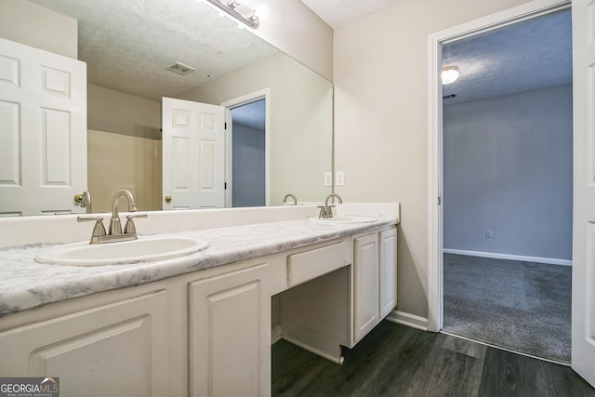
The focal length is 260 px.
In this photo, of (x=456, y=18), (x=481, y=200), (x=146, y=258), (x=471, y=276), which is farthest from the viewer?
(x=481, y=200)

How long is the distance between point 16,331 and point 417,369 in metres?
1.65

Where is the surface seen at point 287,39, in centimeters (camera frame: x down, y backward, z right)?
(-114, -191, -7)

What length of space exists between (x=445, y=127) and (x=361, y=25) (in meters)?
2.90

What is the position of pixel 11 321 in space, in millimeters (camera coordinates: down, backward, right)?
(219, -473, -510)

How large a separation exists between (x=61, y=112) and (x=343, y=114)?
1.85m

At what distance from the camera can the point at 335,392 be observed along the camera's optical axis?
4.17 ft

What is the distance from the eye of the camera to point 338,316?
148 centimetres

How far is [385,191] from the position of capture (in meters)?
2.06

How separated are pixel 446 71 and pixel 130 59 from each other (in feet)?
9.48

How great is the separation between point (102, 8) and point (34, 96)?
1.49 feet

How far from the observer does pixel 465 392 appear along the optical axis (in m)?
1.26

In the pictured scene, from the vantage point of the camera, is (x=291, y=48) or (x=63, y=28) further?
(x=291, y=48)

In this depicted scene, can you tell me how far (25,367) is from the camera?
49 cm

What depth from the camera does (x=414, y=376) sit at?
1379mm

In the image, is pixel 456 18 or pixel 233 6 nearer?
pixel 233 6

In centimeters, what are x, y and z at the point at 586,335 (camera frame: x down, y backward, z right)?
(68, -132, 144)

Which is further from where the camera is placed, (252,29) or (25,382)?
(252,29)

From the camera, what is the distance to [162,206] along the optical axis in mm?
1231

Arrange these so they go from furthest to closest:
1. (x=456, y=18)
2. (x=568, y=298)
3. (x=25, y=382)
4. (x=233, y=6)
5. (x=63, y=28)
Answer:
(x=568, y=298) > (x=456, y=18) > (x=233, y=6) > (x=63, y=28) > (x=25, y=382)

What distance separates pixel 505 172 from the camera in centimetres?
386

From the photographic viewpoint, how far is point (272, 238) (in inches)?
42.3

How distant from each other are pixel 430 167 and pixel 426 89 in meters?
0.55
